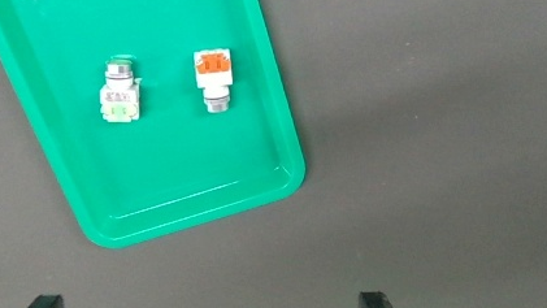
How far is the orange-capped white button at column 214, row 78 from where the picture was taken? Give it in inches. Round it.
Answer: 21
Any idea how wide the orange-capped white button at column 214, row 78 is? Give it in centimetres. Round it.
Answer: 4
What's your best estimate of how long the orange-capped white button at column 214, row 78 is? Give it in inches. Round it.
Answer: 3
